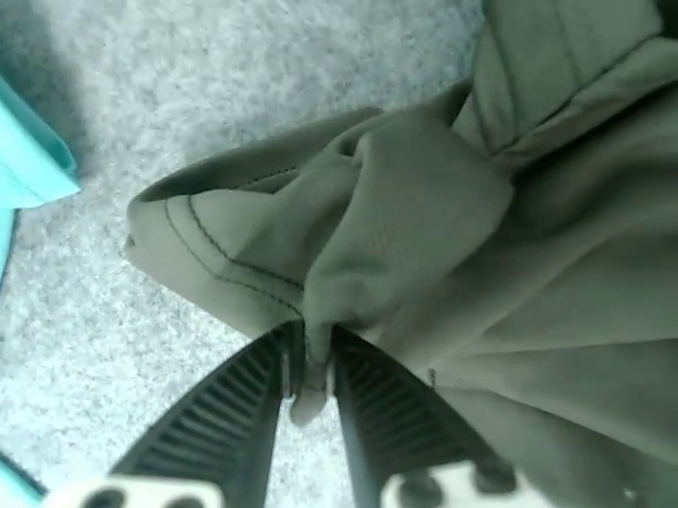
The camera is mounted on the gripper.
Query: Depth difference? point (x=586, y=392) vs. point (x=238, y=29).
Result: roughly 0.02 metres
Query: Depth difference? point (x=70, y=406) vs. point (x=396, y=130).
Result: roughly 0.05 metres
Query: Depth difference? point (x=275, y=130) vs. point (x=502, y=482).
Result: roughly 0.06 metres
Query: How far away does point (x=219, y=84) sit from the point where this was shot?
Result: roughly 0.13 metres
